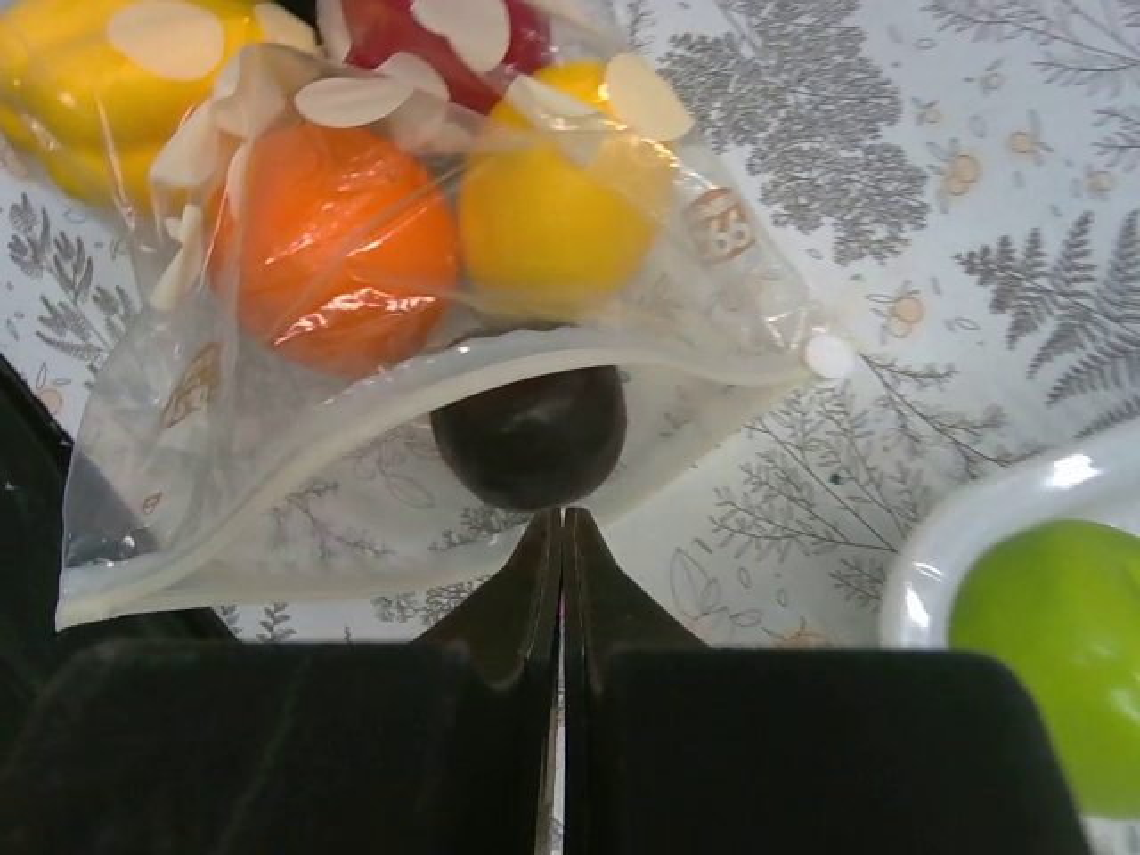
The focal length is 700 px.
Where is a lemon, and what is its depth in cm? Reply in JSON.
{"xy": [556, 232], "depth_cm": 20.1}
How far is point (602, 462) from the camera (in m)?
0.221
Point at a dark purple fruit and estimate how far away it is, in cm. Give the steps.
Location: (531, 444)
Endpoints: (447, 464), (625, 424)
Apparent span = √((625 - 447)² + (464 - 424)²) = 182 px
Real span ≈ 5.7 cm
Depth = focal length × real span / apparent span = 700 × 5.7 / 182 = 21.9 cm
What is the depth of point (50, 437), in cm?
26.8
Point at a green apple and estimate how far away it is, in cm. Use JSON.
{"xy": [1046, 604], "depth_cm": 16.3}
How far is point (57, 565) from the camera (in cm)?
26.4
